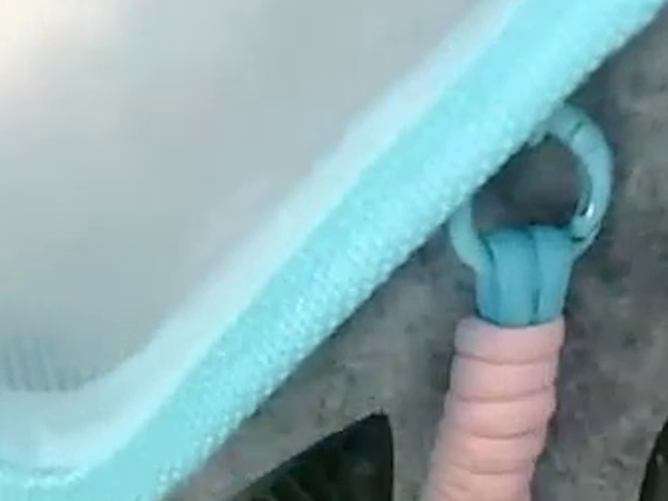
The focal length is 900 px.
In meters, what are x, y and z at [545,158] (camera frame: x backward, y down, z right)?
(-0.118, -0.012, 0.028)

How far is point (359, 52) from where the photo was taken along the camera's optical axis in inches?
4.62

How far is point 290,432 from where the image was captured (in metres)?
0.136

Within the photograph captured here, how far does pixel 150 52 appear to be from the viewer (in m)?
0.120

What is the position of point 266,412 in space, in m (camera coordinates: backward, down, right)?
(-0.135, 0.024, -0.010)

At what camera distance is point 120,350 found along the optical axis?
0.134 m

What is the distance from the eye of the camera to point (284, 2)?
0.382ft

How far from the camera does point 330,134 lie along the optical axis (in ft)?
0.397

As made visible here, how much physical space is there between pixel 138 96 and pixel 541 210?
5.5 cm

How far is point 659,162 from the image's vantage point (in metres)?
0.117

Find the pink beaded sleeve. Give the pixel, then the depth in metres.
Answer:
(487, 422), 0.120 metres

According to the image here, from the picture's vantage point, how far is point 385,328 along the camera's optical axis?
129mm

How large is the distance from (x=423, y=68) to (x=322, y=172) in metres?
0.019

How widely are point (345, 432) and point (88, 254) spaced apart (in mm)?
43

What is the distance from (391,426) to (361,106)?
1.84 inches
